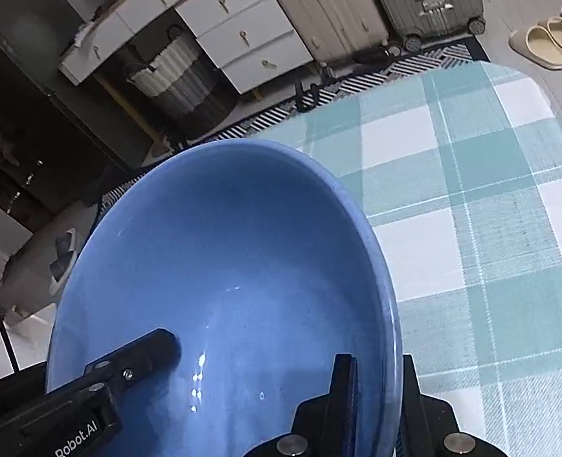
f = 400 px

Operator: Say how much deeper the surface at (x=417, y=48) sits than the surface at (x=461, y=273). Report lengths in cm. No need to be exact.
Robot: 102cm
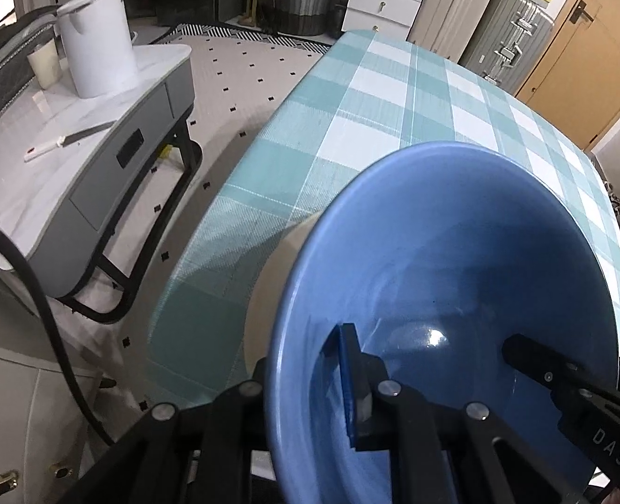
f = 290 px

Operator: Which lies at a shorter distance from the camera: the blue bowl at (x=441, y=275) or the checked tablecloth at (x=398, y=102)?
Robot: the blue bowl
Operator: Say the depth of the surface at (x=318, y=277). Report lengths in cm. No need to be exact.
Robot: 8cm
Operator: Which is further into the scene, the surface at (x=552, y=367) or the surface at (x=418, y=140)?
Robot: the surface at (x=418, y=140)
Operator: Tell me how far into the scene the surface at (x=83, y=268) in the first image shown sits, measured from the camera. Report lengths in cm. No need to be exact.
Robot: 18cm
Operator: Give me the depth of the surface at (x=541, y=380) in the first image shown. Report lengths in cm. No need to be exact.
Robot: 19cm
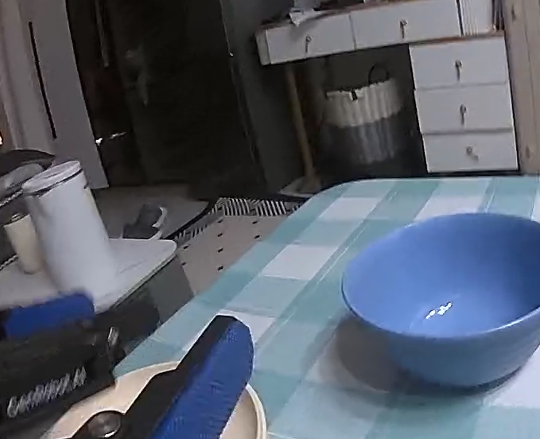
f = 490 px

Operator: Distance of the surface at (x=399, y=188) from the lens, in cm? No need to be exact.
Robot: 71cm
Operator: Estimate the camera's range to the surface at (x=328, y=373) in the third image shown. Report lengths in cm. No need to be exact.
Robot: 39cm
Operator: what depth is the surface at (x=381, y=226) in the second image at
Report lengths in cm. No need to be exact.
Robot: 11cm
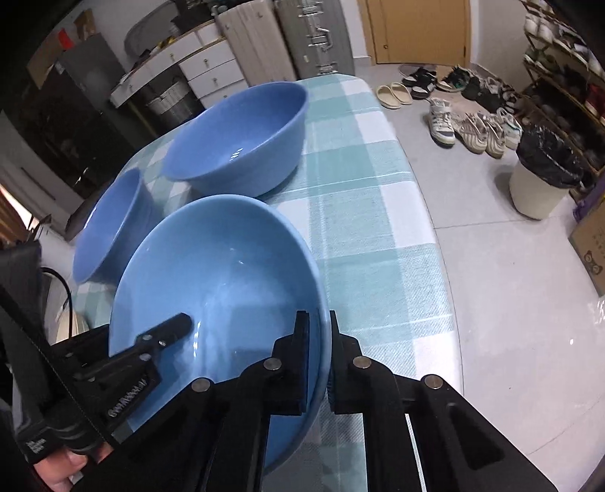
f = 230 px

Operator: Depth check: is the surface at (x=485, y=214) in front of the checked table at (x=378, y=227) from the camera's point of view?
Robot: no
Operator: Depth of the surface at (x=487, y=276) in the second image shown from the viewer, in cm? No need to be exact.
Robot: 14cm
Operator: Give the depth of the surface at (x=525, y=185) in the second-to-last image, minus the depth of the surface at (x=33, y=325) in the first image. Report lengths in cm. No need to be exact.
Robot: -31cm
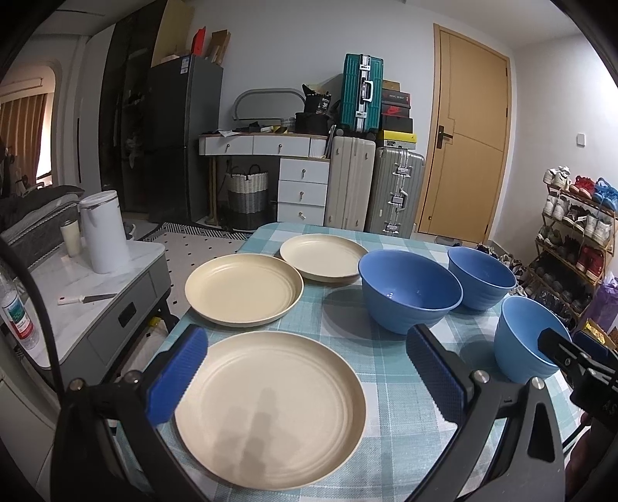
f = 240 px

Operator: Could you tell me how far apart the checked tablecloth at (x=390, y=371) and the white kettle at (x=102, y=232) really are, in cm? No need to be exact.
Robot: 74cm
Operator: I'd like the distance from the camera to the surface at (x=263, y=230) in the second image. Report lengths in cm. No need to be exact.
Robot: 21cm
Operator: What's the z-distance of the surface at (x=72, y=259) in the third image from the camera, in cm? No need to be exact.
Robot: 88cm
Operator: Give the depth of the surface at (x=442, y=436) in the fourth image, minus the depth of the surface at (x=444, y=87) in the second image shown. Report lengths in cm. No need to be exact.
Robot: -34cm
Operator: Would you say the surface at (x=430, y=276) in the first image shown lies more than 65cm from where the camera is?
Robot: no
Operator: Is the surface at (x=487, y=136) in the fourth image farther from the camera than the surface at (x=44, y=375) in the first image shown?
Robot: yes
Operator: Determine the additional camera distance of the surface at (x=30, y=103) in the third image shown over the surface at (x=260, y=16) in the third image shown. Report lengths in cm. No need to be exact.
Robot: 95cm
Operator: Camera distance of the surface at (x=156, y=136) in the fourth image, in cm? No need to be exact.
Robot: 138cm
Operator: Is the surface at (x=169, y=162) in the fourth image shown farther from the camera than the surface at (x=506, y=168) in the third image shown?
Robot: no
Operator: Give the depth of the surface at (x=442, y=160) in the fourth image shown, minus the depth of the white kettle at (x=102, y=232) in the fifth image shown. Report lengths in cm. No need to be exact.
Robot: 29cm
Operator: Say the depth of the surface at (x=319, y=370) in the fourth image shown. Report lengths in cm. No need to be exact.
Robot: 8cm
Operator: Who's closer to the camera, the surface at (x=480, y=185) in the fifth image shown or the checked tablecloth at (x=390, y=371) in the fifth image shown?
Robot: the checked tablecloth at (x=390, y=371) in the fifth image shown
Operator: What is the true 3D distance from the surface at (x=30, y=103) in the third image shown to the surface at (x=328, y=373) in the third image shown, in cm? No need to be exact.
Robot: 325cm
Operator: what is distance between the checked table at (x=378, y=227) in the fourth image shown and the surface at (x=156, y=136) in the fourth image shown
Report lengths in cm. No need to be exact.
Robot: 206cm
